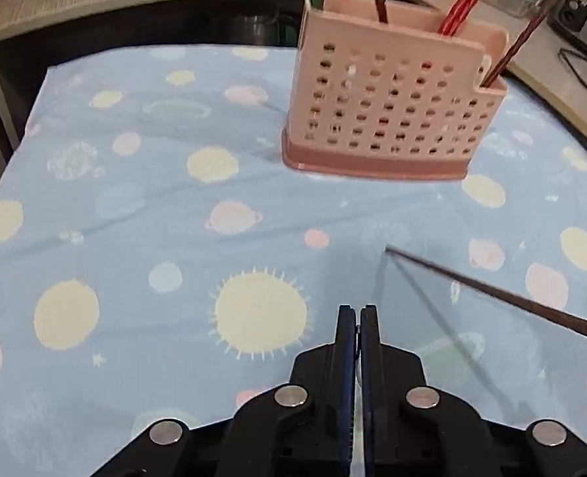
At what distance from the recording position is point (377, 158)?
350 millimetres

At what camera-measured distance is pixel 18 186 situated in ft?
1.014

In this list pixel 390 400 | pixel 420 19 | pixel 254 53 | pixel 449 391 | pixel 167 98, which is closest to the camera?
pixel 390 400

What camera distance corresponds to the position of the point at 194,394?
0.231 m

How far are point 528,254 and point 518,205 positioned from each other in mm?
63

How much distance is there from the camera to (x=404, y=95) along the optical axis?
0.296 meters

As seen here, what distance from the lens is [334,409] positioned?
0.080m

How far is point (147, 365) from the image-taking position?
0.238 m

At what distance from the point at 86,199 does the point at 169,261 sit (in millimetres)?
100

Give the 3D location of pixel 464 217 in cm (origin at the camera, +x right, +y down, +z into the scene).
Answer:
(15.4, -1.8, 34.5)

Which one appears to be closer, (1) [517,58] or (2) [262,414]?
(2) [262,414]

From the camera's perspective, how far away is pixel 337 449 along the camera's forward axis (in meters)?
0.070

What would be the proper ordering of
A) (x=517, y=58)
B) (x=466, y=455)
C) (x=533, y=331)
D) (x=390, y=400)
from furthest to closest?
(x=517, y=58) > (x=533, y=331) > (x=390, y=400) > (x=466, y=455)

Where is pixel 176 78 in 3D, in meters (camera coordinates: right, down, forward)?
(-0.140, -0.180, 0.429)

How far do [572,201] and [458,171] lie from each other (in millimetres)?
149

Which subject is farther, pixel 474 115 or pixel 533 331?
pixel 474 115

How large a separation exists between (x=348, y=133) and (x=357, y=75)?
56 mm

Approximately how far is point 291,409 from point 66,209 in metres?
0.299

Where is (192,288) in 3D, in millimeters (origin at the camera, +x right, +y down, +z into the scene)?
(-70, 35, 275)

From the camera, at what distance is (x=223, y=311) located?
26.7cm

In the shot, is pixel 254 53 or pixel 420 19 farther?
pixel 254 53

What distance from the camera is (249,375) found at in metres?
0.243

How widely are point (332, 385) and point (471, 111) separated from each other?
1.000 feet
